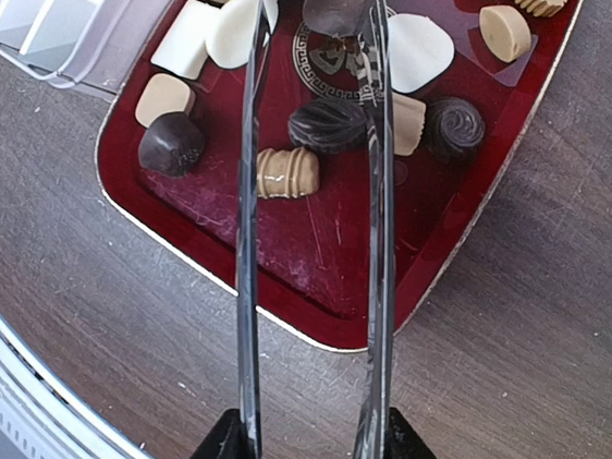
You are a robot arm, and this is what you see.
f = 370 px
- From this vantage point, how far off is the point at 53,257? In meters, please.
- Maybe 0.194 meters.
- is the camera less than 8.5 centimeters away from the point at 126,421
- No.
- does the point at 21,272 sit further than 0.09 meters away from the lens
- Yes.
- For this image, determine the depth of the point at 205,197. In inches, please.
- I'd say 6.7 inches.
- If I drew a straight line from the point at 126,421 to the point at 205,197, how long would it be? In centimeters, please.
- approx 15.8 centimeters
